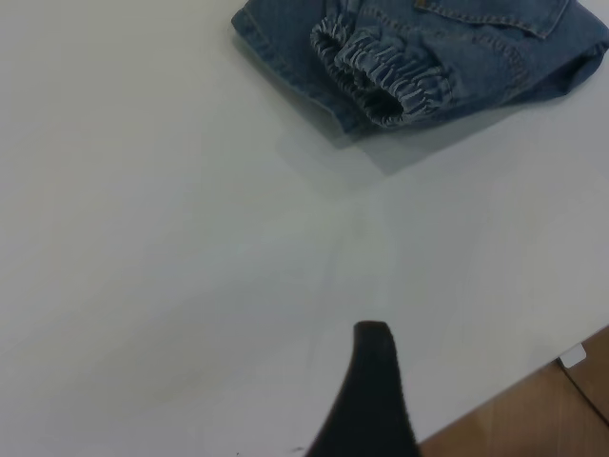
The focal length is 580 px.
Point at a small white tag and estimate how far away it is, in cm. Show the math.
Location: (572, 356)
Opposite edges: (561, 364), (583, 350)
Span in pixels = sqrt((583 - 561)^2 + (364 - 350)^2) = 26 px
Real span: about 2.1 cm
Distance from the camera = focal length * real span / span in pixels = 580 * 2.1 / 26 = 46.8 cm
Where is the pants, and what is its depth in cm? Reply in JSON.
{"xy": [428, 48], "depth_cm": 46.1}
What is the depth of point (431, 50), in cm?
45.8
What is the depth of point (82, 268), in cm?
42.9
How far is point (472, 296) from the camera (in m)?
0.464
